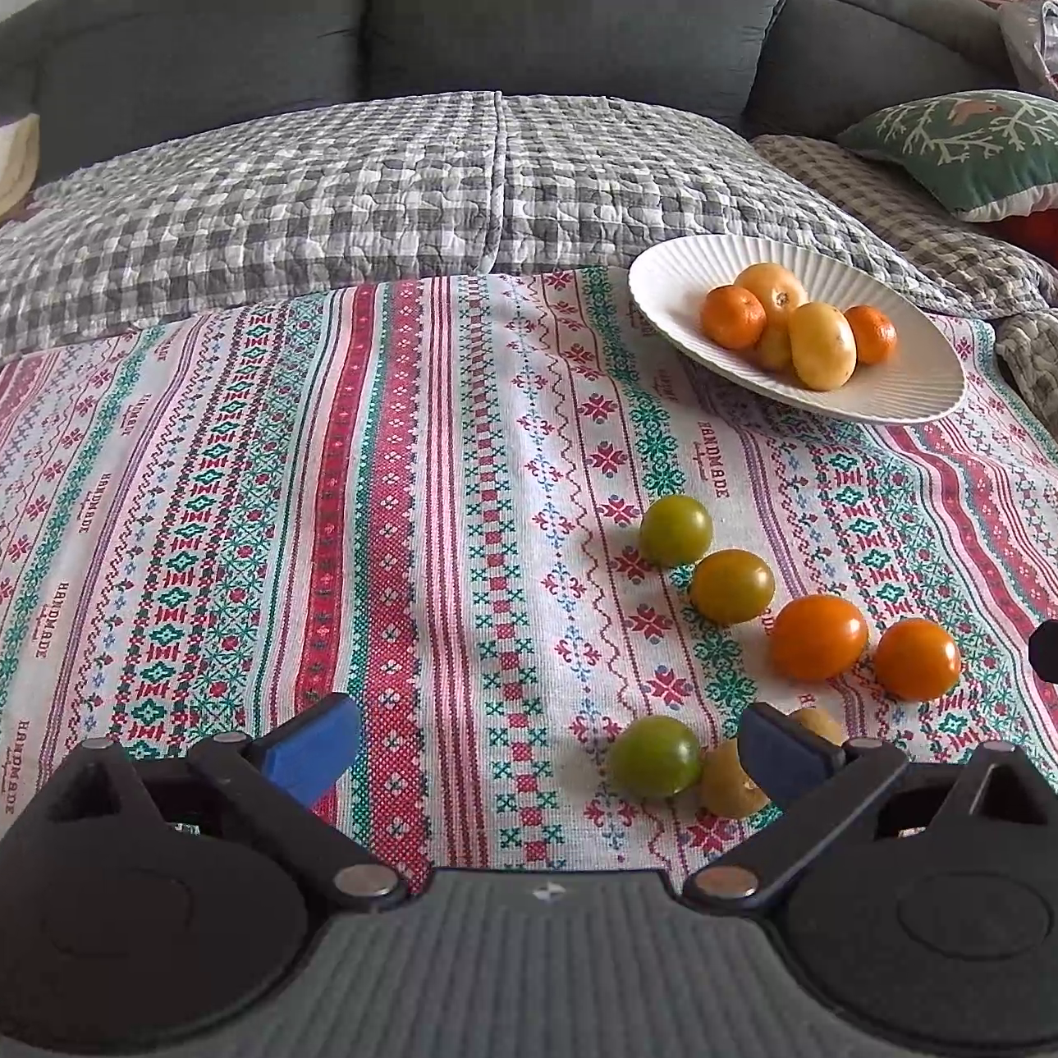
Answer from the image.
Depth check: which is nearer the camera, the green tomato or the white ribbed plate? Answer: the green tomato
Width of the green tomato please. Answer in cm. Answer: 3.0cm
